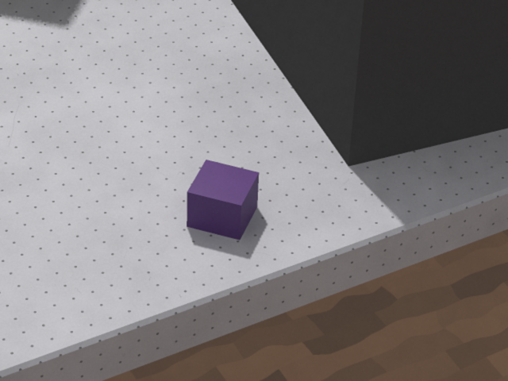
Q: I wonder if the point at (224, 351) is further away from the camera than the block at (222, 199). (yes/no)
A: Yes
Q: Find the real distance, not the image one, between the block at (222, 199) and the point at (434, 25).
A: 13.5 centimetres
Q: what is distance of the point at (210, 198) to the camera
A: 74.3 centimetres
